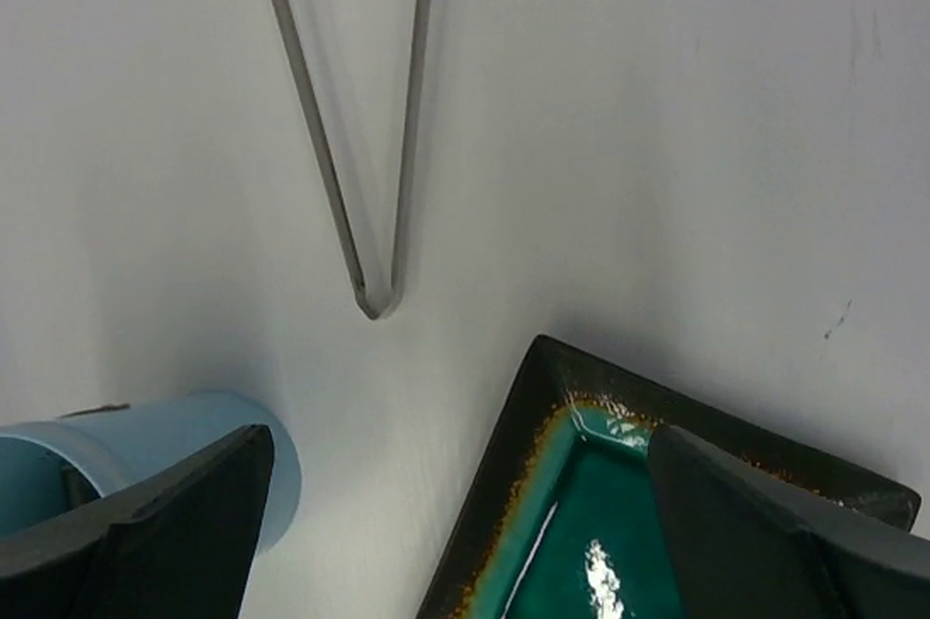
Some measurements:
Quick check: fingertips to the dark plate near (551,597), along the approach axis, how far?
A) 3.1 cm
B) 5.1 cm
B) 5.1 cm
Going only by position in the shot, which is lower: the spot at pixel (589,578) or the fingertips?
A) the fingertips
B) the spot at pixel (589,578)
B) the spot at pixel (589,578)
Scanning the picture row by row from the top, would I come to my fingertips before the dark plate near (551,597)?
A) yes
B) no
A) yes
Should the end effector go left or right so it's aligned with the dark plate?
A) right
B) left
A) right
